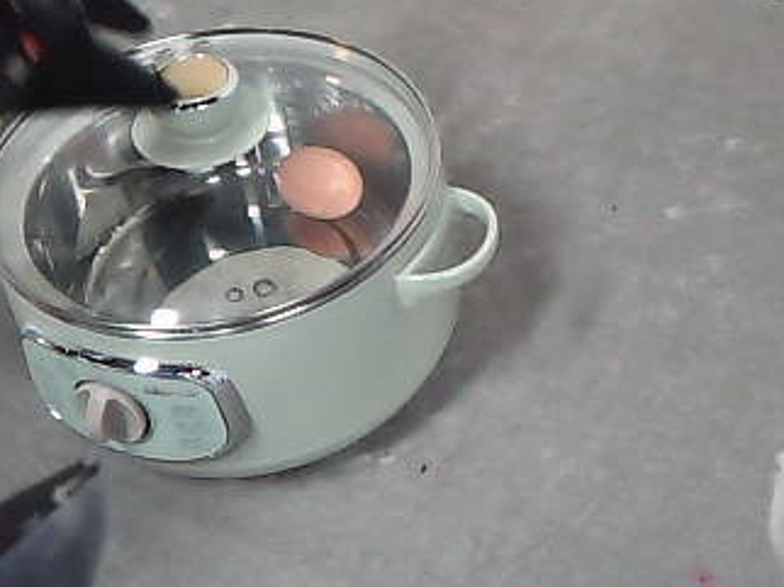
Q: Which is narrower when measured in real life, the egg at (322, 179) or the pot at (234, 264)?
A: egg
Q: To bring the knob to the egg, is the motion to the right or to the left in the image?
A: right
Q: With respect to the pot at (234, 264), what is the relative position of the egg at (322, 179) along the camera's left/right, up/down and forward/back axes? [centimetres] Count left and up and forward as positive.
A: [-6.0, 5.1, -3.7]
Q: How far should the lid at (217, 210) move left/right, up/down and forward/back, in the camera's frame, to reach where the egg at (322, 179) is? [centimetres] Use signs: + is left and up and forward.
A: [-6.8, 1.7, -2.5]
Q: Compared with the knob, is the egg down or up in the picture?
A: up
